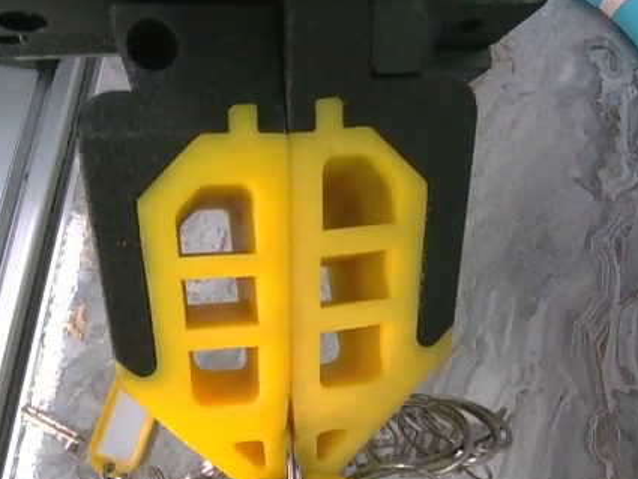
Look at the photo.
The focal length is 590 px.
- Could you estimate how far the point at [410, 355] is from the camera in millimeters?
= 91
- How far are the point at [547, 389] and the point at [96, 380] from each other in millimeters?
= 203
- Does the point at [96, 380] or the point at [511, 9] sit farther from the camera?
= point at [96, 380]
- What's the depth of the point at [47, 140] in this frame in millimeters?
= 283
